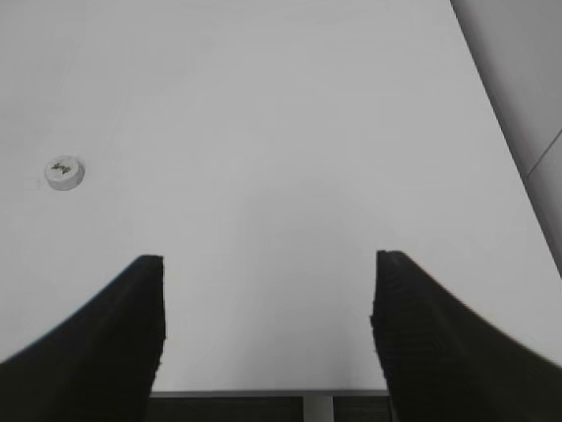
[request] The surface at [102, 377] is it farther from camera than the surface at [382, 67]? (Y/N)
[reply] N
[request] The surface at [399, 152] is it farther from camera than the surface at [517, 349]? (Y/N)
[reply] Y
[request] The surface at [495, 90] is it farther from camera than the surface at [52, 265]? (Y/N)
[reply] Y
[request] How far would I have to move to get from the surface at [102, 377] to the surface at [52, 265] in a straight line? Tell me briefly.
[reply] That's roughly 32.2 cm.
[request] How far from the camera would you say the surface at [493, 175] is? Tell me briefly.
[reply] Maybe 44.0 cm.
[request] How far does the surface at [399, 152] sit from the surface at [382, 67]? Tell me briefly.
[reply] That's roughly 11.7 cm.
